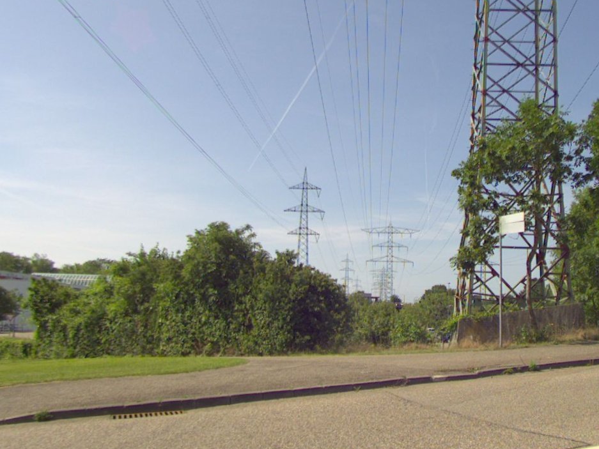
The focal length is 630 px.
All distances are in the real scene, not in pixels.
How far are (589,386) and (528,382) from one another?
39.4 inches

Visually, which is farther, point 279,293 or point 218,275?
point 218,275

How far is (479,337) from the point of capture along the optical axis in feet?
62.3

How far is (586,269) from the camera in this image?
2678 centimetres

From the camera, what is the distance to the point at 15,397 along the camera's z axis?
34.1ft

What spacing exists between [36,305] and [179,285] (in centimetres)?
1247

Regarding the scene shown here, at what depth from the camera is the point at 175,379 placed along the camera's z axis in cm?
1141

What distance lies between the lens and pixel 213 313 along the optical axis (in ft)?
73.3

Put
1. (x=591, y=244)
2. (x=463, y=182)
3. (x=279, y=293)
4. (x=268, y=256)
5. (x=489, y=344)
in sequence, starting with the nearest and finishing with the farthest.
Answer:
1. (x=489, y=344)
2. (x=463, y=182)
3. (x=279, y=293)
4. (x=268, y=256)
5. (x=591, y=244)

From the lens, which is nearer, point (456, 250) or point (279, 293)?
point (456, 250)

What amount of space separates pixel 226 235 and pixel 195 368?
9.38m

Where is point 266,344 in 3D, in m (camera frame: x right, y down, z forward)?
(-1.01, 3.69, 20.10)

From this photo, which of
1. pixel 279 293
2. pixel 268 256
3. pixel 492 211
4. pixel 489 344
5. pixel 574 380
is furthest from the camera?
pixel 268 256

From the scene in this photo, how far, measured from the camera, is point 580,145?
1697 cm

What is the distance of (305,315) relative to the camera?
20080 millimetres

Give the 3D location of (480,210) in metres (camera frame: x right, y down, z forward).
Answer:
(5.82, -0.43, 20.08)

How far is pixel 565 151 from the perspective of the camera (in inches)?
638

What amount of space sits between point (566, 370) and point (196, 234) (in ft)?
50.8

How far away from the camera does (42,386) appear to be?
1148cm

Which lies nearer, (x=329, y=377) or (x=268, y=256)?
(x=329, y=377)

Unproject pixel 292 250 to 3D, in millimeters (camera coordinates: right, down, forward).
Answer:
(-212, 867, 21705)

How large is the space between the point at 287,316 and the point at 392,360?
717 centimetres

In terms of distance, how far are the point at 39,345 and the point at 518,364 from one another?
28.8 meters
